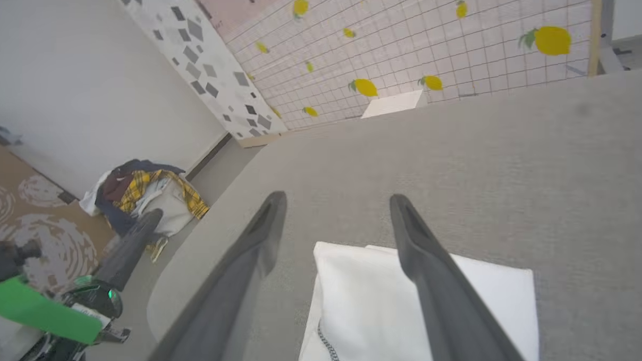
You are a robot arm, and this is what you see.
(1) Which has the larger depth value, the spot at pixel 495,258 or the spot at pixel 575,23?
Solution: My answer is the spot at pixel 575,23.
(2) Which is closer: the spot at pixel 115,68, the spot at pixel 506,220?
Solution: The spot at pixel 506,220.
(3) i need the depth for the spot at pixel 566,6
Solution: Looks like 57.8 cm.
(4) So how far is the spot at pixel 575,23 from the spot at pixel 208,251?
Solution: About 98.2 cm, straight-line.
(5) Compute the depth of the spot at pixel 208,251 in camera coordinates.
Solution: Close to 46.1 cm.
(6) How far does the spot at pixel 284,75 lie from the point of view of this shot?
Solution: 118.5 cm.
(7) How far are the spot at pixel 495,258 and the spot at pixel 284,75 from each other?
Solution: I'd say 115.8 cm.
